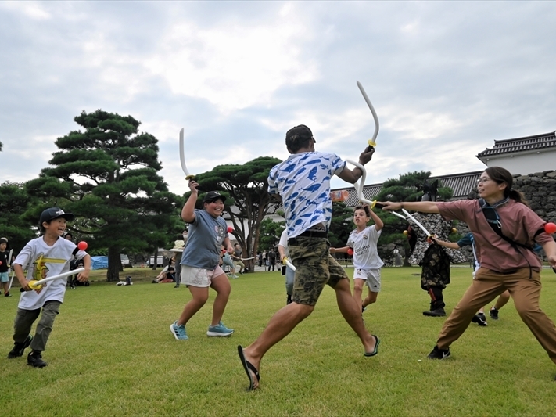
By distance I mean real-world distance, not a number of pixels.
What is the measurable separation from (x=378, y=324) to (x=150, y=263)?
51.0 m

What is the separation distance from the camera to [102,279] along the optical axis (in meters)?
21.0

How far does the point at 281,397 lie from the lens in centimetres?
293

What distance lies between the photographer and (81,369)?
12.3 ft

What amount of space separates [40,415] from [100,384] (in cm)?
61

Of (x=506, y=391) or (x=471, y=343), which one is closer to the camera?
(x=506, y=391)

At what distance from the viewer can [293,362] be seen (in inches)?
150

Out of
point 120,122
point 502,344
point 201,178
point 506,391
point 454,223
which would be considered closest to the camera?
point 506,391

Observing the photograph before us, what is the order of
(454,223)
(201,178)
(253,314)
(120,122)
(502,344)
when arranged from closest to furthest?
(502,344)
(253,314)
(454,223)
(120,122)
(201,178)

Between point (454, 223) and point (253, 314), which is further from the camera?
point (454, 223)

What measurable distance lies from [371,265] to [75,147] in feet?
60.0

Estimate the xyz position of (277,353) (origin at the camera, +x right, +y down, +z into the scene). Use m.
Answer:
(-0.01, 1.47, 4.15)

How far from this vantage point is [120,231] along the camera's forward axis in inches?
720

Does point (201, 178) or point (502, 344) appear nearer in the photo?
point (502, 344)

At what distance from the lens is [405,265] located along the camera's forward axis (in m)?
30.6

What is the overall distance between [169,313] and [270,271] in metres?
20.8

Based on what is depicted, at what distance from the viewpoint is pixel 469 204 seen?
3889 mm

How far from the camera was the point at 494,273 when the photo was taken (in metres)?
3.80

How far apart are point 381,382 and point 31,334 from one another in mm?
4954

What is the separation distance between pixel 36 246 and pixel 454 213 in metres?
4.32

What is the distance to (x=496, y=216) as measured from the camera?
3.72 m

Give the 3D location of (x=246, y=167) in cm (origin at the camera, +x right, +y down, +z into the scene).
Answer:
(-196, -254, 2543)

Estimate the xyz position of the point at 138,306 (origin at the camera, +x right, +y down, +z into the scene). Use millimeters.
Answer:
(-3041, 2123, 8780)
